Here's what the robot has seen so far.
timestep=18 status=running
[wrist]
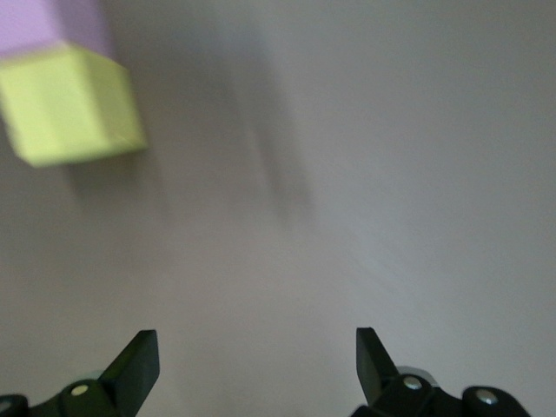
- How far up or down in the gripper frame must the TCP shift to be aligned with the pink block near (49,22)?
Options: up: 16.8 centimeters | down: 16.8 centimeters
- up: 16.8 centimeters
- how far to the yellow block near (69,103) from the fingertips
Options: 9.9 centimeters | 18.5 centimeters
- 18.5 centimeters
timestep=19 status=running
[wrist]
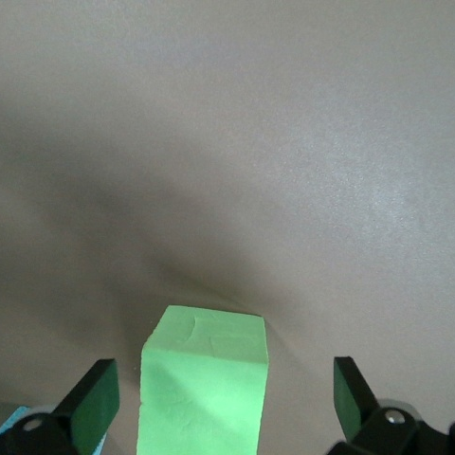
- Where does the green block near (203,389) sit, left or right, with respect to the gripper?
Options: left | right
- left
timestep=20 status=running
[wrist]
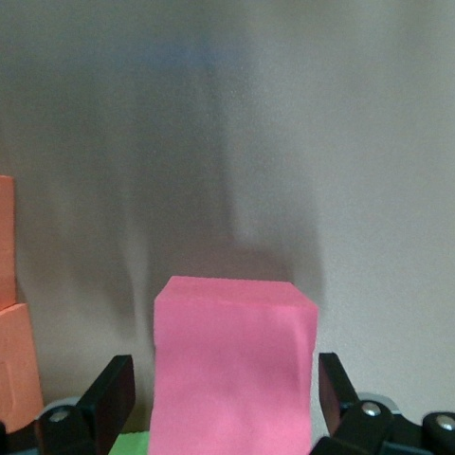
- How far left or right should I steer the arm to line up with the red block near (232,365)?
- right: 0.4 centimeters
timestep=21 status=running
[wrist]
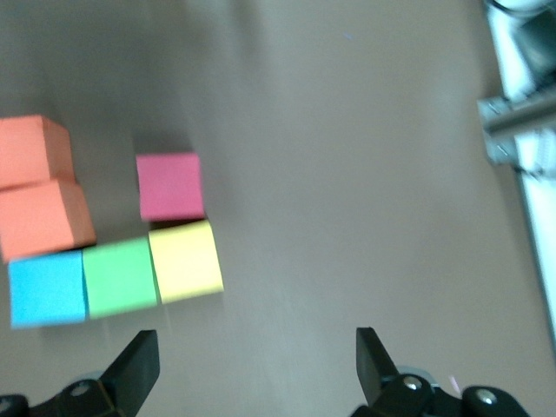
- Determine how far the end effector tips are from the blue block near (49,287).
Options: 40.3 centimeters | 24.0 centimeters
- 24.0 centimeters
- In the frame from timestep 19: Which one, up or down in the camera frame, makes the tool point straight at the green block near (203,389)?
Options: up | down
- down
